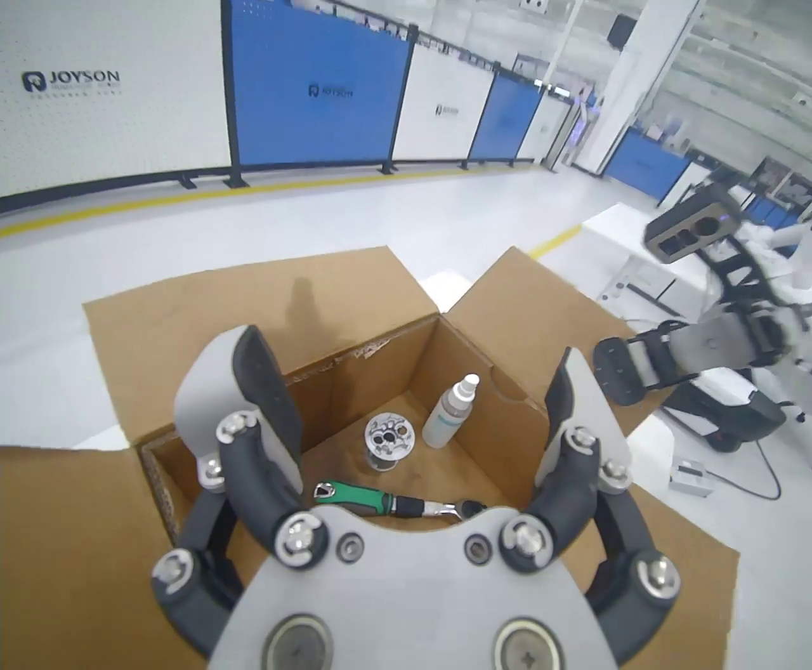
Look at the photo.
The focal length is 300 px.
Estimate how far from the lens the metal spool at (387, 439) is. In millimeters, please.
Roughly 352 millimeters from the viewpoint.

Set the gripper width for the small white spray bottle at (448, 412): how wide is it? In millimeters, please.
My estimate is 38 millimeters.

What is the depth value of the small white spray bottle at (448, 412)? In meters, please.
0.353 meters from the camera.

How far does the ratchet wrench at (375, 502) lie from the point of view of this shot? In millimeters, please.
Looks like 328 millimeters.

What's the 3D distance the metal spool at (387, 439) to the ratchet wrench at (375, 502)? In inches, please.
It's about 2.6 inches.

